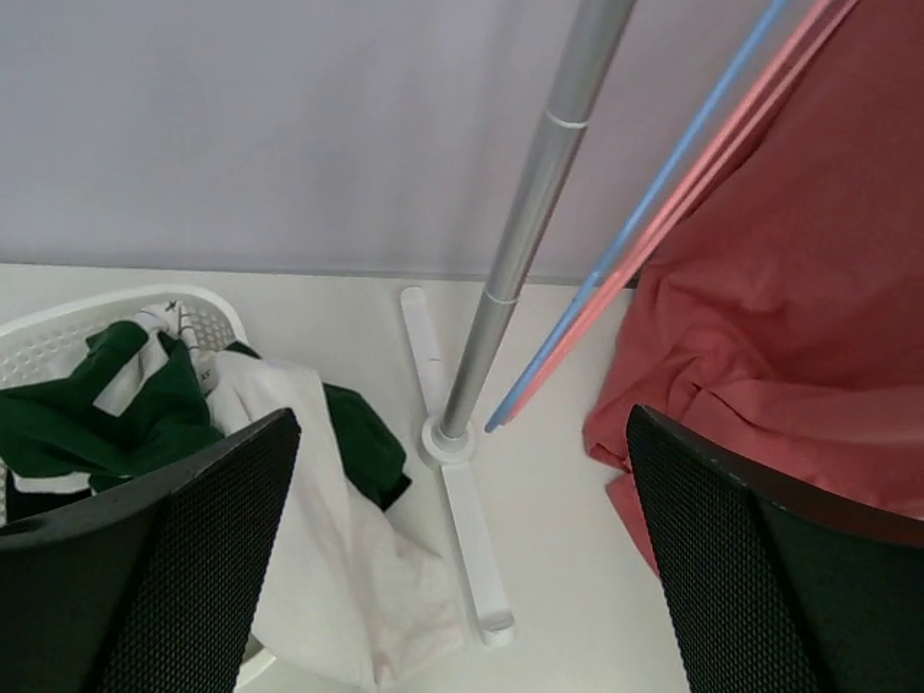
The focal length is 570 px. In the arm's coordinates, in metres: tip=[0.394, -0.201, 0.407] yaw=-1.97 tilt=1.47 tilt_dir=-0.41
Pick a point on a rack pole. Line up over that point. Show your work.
Rack pole: pixel (534, 217)
Where the gripper would land: (413, 626)
Gap right in the picture ≈ 0.046 m
Gap up in the picture ≈ 0.152 m
Picture right, in the arm's axes = (cos(yaw), sin(yaw)) = (cos(-1.97), sin(-1.97)) = (-0.389, -0.921)
Picture up, in the arm's axes = (-sin(yaw), cos(yaw)) = (0.921, -0.389)
Move = gap right × picture right + gap up × picture up = 0.046 × (-0.389, -0.921) + 0.152 × (0.921, -0.389) = (0.122, -0.101) m
New position = tip + move = (0.394, -0.201) + (0.122, -0.101) = (0.516, -0.302) m
Length of the move = √(0.122² + (-0.101)²) = 0.158 m
Lined up before the move (within 0.02 m)? 0.158 ≥ 0.02, so no
